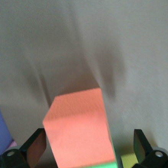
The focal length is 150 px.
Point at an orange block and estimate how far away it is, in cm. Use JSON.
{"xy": [79, 131], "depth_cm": 13.5}
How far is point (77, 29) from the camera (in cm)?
16.6
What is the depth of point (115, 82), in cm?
18.8
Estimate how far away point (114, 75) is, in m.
0.185
